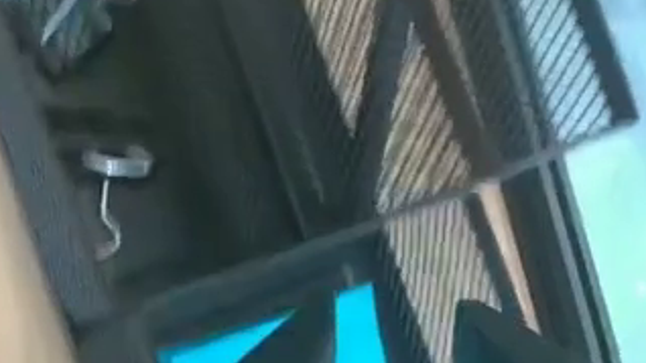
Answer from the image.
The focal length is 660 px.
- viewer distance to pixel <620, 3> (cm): 214.7
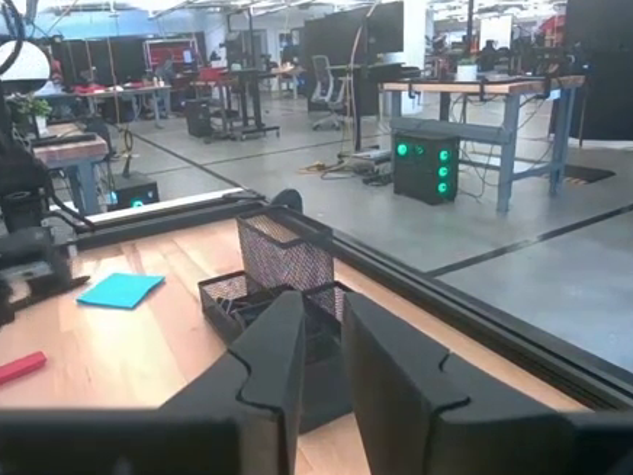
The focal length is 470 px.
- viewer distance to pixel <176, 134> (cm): 480.6
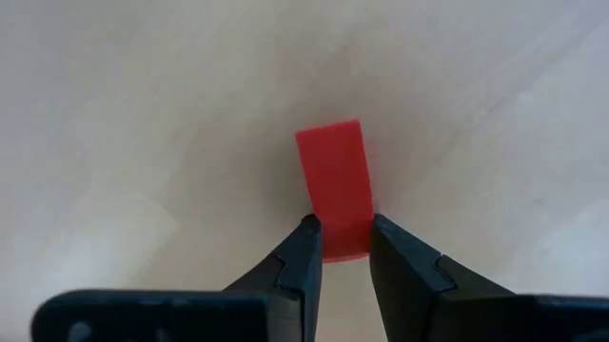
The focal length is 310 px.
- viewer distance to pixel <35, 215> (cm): 10.7
